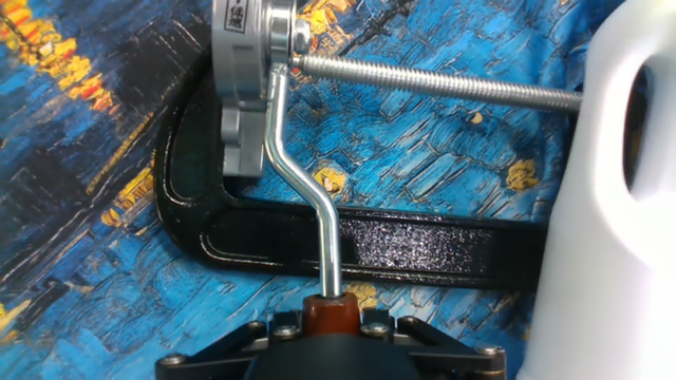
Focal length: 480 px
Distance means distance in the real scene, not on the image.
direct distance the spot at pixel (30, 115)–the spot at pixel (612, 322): 339 mm.
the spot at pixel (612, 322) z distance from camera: 225 mm.
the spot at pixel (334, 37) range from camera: 316 mm.
